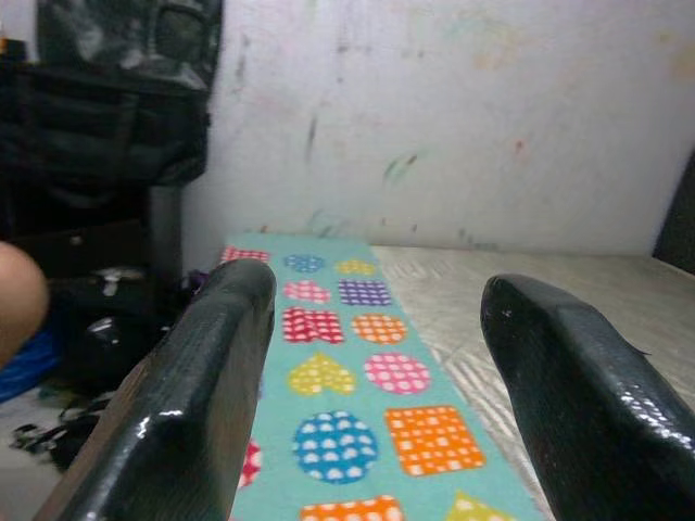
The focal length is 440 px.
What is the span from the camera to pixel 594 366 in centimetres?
6.3

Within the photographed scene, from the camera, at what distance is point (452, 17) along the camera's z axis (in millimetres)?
1290

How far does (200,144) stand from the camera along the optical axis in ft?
3.264

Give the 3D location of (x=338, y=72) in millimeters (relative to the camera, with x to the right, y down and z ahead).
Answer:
(-40, -538, 1283)

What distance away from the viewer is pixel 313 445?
24.39 inches

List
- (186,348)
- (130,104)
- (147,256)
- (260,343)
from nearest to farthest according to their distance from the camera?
(186,348) < (260,343) < (130,104) < (147,256)

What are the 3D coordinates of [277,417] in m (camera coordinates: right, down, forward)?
(-0.111, 0.236, 0.663)

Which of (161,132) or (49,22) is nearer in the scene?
(161,132)

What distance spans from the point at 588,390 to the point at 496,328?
0.034 metres

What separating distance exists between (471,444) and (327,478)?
0.229 metres

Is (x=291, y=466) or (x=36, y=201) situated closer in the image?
(x=291, y=466)

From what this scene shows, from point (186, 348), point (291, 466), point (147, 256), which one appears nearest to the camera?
point (186, 348)

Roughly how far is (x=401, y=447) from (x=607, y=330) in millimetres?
627

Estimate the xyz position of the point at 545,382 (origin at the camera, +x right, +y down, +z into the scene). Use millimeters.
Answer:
(33, 21, 76)

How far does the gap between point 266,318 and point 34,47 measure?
4.559 ft

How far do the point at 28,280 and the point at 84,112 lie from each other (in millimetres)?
460

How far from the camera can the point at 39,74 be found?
848mm

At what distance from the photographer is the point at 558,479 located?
0.071m

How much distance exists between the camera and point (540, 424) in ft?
0.255

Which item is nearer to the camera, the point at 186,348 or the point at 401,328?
the point at 186,348

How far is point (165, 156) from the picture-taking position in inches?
36.28

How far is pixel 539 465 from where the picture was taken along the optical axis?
0.079 m

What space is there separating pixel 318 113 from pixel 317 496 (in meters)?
1.054
